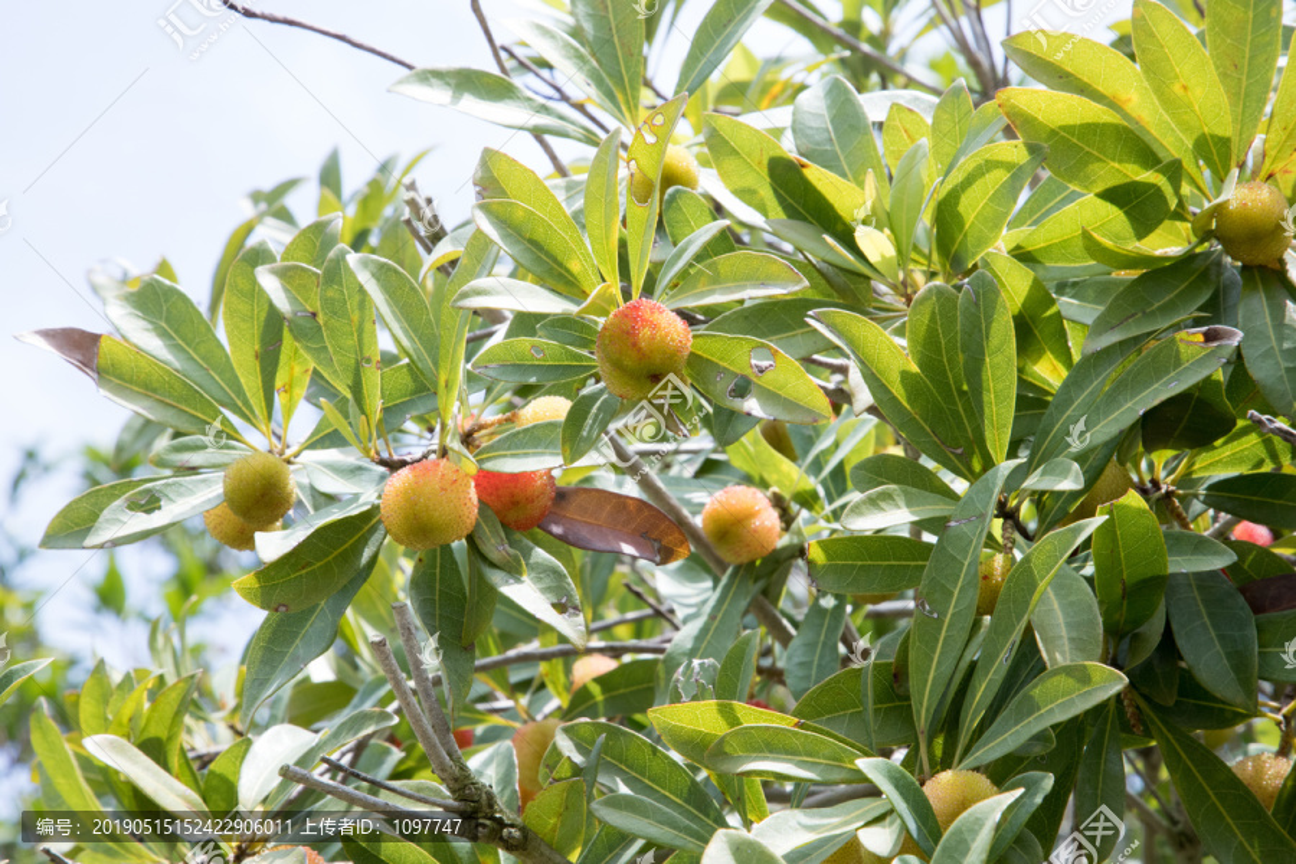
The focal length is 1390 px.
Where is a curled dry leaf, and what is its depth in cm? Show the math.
Pixel: (614, 524)
Endpoints: (550, 507), (687, 545)
Span in pixels = sqrt((687 - 550)^2 + (545 - 507)^2) = 142 px
Real span: about 2.8 cm
Distance from the camera = focal length * real span / span in pixels = 1390 * 2.8 / 142 = 27.4 cm
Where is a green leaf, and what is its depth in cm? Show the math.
Pixel: (949, 599)
Endpoints: (923, 746), (990, 470)
Span in pixels = sqrt((990 - 923)^2 + (746 - 470)^2) = 284 px
Real span: about 4.7 cm
Distance from the camera = focal length * real span / span in pixels = 1390 * 4.7 / 284 = 23.0 cm
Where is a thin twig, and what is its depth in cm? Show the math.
Pixel: (697, 536)
Endpoints: (606, 435), (791, 641)
Span in pixels = sqrt((791 - 606)^2 + (641 - 435)^2) = 277 px
Real span: about 6.0 cm
Distance from the camera = focal length * real span / span in pixels = 1390 * 6.0 / 277 = 30.1 cm
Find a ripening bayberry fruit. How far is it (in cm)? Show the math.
Pixel: (641, 347)
Endpoints: (608, 390), (671, 311)
Span in pixels = sqrt((671 - 608)^2 + (390 - 311)^2) = 101 px
Real span: about 1.8 cm
Distance from the camera = focal length * real span / span in pixels = 1390 * 1.8 / 101 = 24.8 cm
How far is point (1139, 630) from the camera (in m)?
0.245
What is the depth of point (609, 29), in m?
0.303
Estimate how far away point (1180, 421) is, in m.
0.267
